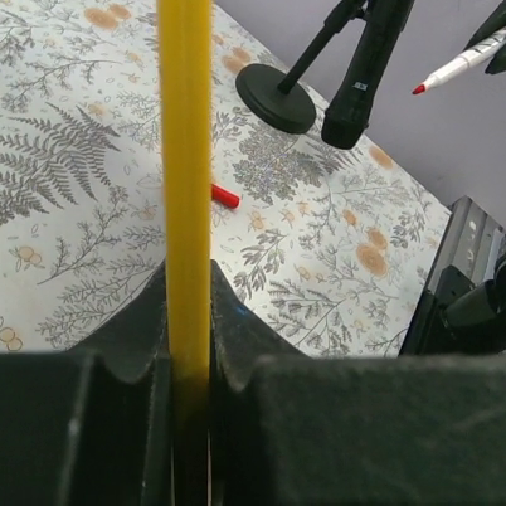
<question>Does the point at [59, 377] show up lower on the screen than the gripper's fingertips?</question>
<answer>yes</answer>
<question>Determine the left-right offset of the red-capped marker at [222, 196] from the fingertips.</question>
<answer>right: 2.4 centimeters</answer>
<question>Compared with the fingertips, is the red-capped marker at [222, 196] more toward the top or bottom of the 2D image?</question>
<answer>top</answer>
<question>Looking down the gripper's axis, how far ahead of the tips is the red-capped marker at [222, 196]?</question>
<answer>about 22.1 centimeters</answer>
